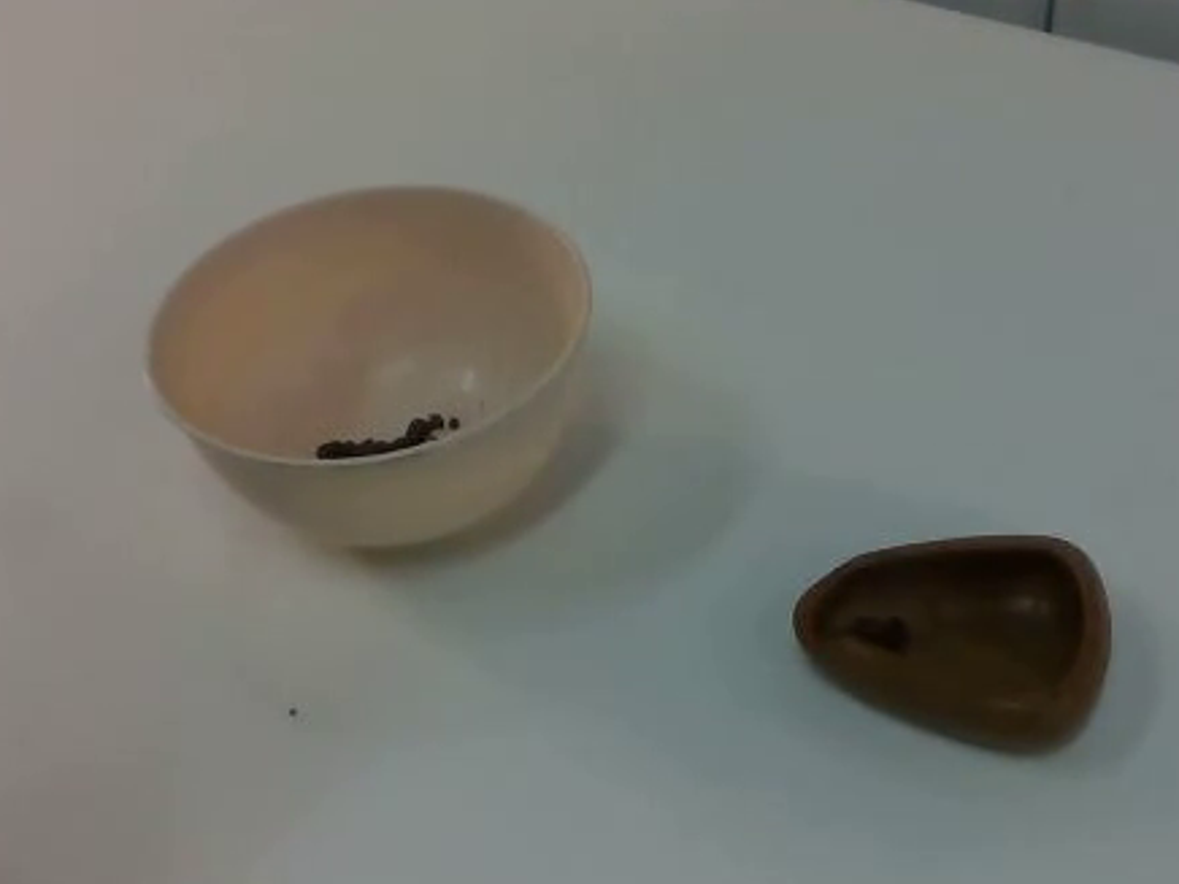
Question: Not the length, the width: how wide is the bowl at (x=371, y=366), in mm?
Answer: 140 millimeters

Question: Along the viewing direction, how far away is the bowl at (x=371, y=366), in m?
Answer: 0.611 meters

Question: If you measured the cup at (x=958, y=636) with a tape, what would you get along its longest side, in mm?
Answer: 93 millimeters

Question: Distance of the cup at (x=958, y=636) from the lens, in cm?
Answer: 51.4 centimeters

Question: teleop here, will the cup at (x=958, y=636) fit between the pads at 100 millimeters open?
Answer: yes

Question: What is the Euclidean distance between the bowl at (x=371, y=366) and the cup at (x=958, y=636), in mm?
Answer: 246 millimeters

